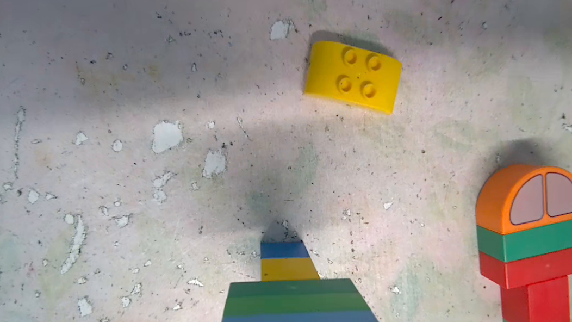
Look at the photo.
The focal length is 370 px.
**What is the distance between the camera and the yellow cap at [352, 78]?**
9.3 inches

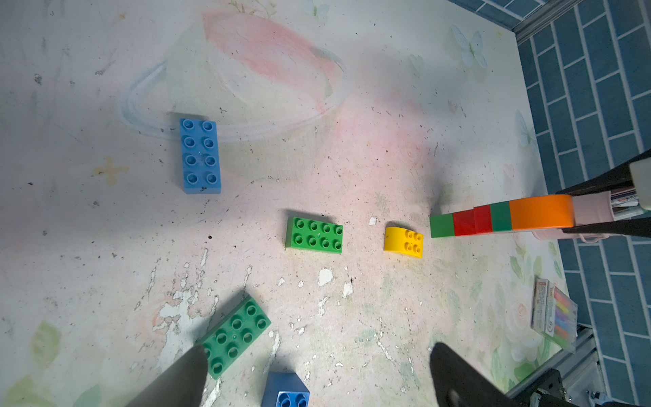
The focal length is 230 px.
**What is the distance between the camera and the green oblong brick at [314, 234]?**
10.0 inches

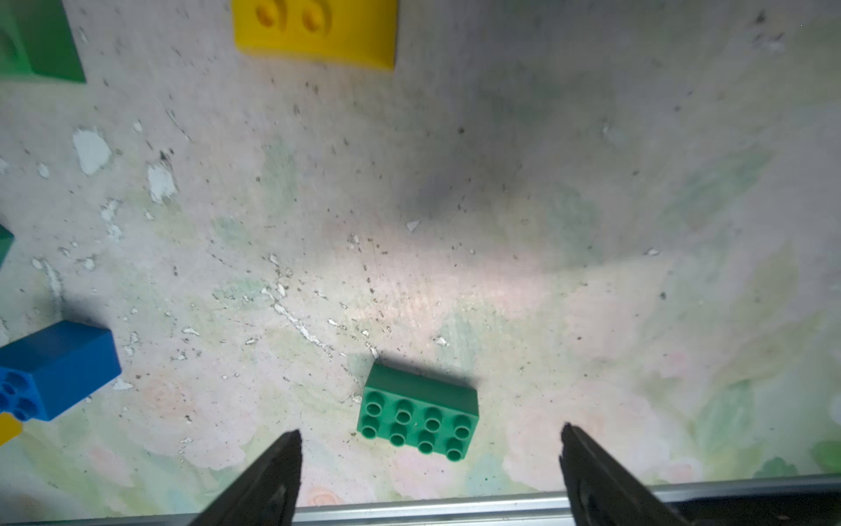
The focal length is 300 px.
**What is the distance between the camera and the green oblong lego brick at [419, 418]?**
6.5 inches

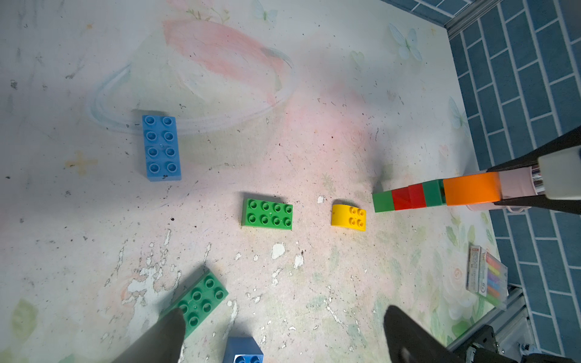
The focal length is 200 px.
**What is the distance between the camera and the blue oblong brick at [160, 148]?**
8.5 inches

